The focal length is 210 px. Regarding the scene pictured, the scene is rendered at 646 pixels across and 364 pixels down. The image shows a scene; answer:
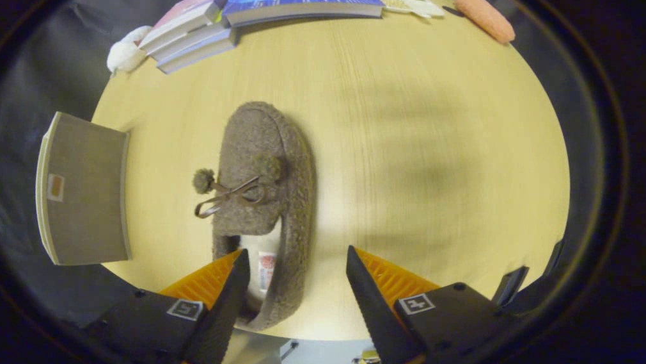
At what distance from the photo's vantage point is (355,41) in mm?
246

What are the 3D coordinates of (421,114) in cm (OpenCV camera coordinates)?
(12.1, -9.1, 22.2)

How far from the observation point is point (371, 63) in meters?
0.238

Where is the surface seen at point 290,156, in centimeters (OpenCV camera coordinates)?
(-2.5, -2.2, 15.8)

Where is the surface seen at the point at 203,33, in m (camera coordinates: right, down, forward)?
(-0.187, -0.284, 0.217)

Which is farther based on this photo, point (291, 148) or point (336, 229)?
point (336, 229)

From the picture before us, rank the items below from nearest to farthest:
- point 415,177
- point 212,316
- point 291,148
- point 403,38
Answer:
point 212,316 < point 291,148 < point 415,177 < point 403,38

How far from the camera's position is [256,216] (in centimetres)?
13.6

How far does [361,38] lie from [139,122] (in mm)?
435

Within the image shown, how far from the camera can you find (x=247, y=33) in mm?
263

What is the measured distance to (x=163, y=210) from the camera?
24.3 centimetres

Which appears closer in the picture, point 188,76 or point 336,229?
point 336,229

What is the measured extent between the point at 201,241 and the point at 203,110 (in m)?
0.213

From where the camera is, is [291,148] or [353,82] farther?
[353,82]

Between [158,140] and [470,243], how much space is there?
47.7 centimetres

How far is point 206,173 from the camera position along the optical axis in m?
0.146

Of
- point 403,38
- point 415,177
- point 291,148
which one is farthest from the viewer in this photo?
point 403,38

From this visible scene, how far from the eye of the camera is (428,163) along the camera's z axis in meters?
0.215

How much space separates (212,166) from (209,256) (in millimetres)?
139

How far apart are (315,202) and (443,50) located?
34.6 cm

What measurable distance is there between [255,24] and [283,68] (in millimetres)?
164

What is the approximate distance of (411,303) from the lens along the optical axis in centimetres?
6.9

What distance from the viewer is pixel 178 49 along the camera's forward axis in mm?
232
